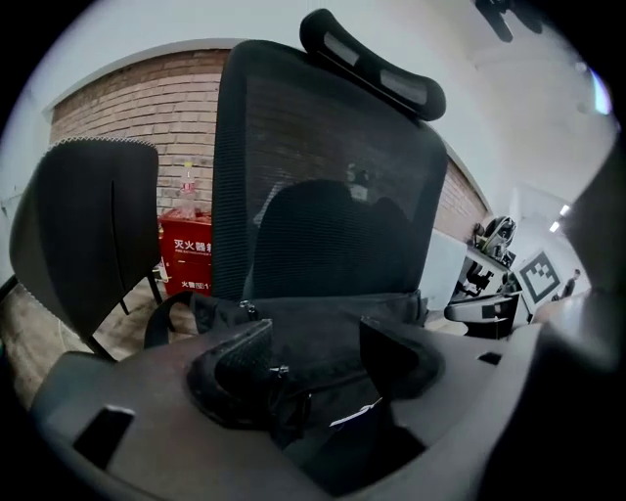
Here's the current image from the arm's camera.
What is the distance between the camera and the red box located at 187,259? Roughly is fine. about 588 millimeters
I'd like the distance from the camera to the spot at 428,141. Roughly is fine. about 253 millimeters
So how far is the red box located at 187,259 from the spot at 428,141? Roughly is fine. about 992 millimeters
What is the depth value of the spot at 194,281? Roughly is fine. about 643 millimeters
Tell me: the spot at 421,177 or the spot at 185,257, which is nearer the camera? the spot at 421,177
The spot at 187,241 is how far from the camera? Roughly is fine. about 553 millimeters
